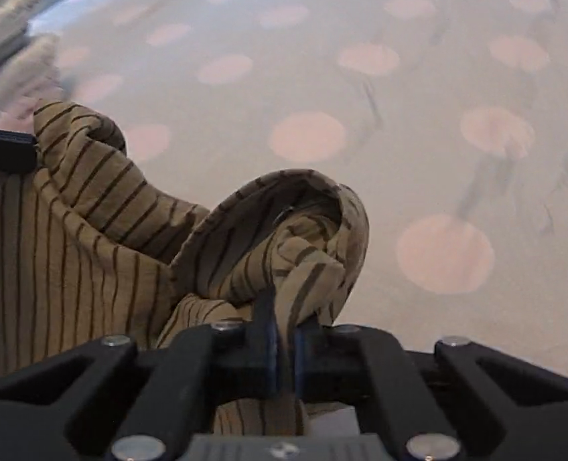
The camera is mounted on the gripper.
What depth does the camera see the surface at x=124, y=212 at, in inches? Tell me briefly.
Approximately 10.5 inches.
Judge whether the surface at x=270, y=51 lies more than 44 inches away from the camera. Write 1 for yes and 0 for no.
0
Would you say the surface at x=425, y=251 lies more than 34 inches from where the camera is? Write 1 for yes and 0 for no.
0
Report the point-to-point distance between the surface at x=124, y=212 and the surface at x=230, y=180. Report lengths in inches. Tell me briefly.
Estimated: 8.0 inches.
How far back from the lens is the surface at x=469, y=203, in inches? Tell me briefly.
I'd estimate 15.1 inches.
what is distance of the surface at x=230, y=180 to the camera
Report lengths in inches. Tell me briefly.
Around 18.2 inches.
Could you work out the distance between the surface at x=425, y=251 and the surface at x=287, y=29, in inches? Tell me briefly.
Straight line: 16.5 inches.
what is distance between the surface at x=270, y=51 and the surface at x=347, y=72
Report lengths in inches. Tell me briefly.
Best guess: 5.0 inches.
